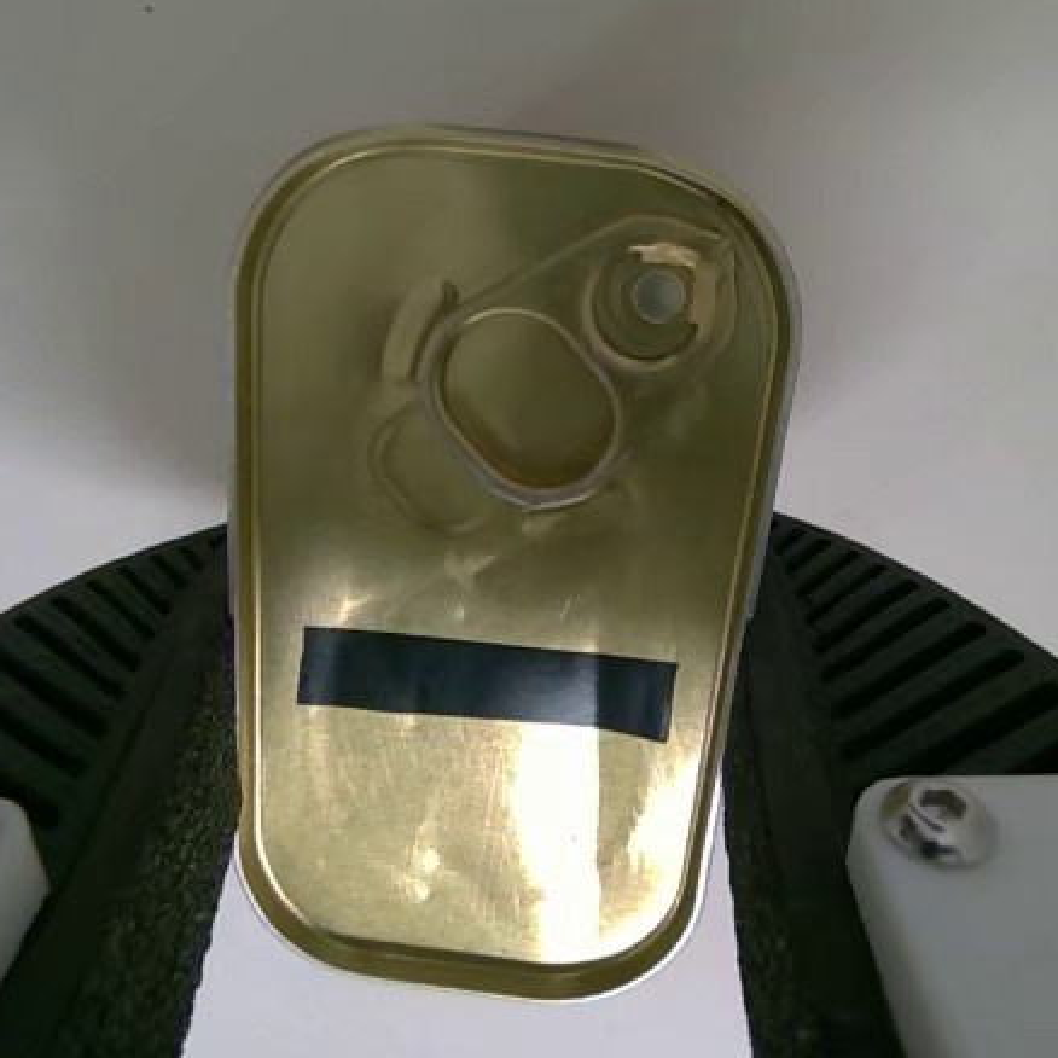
If the camera wanted to lean toward the black strip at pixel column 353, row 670, which way would it lean, right or left?
(a) left (b) right
Answer: a
Using clock directions with 12 straight ahead, is the black strip nearer 3 o'clock or 9 o'clock for someone behind the camera facing the same way?
(a) 3 o'clock (b) 9 o'clock
Answer: b
Along a one-metre shelf, which could you line up fewer of, end to end: the gold tin at pixel column 520, row 344 or the black strip?
(a) the gold tin (b) the black strip
Answer: a
Would a computed width ratio of the black strip over the gold tin at pixel column 520, row 344 below one be a mistake?
(a) no (b) yes
Answer: a
